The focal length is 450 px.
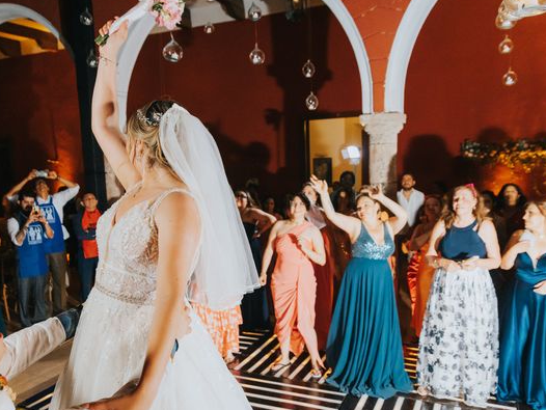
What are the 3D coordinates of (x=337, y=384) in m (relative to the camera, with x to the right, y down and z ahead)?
(0.52, 1.45, 3.63)

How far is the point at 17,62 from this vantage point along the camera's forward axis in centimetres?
976

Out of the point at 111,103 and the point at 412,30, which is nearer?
the point at 111,103

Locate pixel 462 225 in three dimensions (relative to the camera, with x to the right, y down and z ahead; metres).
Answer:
(1.42, 0.15, 3.39)

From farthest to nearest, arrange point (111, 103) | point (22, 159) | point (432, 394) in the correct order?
1. point (22, 159)
2. point (432, 394)
3. point (111, 103)

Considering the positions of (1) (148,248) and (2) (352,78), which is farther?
(2) (352,78)

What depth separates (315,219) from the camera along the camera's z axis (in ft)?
14.0

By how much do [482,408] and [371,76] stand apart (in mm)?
3240

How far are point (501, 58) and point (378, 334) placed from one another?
5.32 metres

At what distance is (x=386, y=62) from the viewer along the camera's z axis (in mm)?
4668

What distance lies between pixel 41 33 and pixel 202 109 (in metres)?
3.98

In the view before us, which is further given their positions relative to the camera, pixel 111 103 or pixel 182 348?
pixel 111 103

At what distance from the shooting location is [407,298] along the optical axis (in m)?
5.20

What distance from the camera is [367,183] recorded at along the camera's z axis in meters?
7.90

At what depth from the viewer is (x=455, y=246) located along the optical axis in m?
3.36

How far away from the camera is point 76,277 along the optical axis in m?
7.99

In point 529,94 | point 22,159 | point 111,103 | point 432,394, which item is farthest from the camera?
point 22,159

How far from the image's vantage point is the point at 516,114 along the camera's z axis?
685 cm

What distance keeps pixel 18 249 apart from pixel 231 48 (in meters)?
5.69

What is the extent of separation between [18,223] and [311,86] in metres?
5.38

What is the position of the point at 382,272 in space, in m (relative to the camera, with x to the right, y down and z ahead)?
(0.87, 0.53, 3.58)

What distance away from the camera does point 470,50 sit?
703 centimetres

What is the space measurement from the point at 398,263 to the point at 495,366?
1857 millimetres
